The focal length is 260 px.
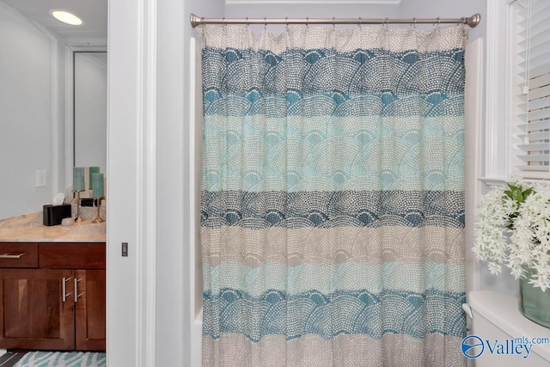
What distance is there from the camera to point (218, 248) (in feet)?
4.46

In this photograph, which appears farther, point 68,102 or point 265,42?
point 68,102

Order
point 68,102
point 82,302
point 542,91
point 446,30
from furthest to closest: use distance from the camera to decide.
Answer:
point 68,102
point 82,302
point 446,30
point 542,91

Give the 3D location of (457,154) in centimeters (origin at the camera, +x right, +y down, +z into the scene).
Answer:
(90, -14, 130)

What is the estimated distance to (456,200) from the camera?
4.27 ft

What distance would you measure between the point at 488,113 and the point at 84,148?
2.79m

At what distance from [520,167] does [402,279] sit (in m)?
0.72

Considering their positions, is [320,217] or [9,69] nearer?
[320,217]

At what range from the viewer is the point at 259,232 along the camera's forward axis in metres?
1.36

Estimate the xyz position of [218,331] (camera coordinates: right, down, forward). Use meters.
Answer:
(-0.29, 0.76, 1.36)

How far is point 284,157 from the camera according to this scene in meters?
1.35

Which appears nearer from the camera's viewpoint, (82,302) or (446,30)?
(446,30)

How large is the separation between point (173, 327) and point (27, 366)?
4.27ft

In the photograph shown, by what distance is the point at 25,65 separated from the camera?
6.63 ft

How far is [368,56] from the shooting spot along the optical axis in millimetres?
1312

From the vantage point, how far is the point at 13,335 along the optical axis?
178 cm

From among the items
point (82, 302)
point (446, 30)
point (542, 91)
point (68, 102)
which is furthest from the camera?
point (68, 102)

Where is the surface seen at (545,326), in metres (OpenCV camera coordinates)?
(0.86, 0.46, 0.85)

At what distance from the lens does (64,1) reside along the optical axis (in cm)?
178

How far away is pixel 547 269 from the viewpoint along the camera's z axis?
0.75m

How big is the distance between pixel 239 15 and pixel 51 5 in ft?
4.25

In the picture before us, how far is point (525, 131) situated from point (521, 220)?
0.58 metres

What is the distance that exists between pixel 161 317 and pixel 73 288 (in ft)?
3.04
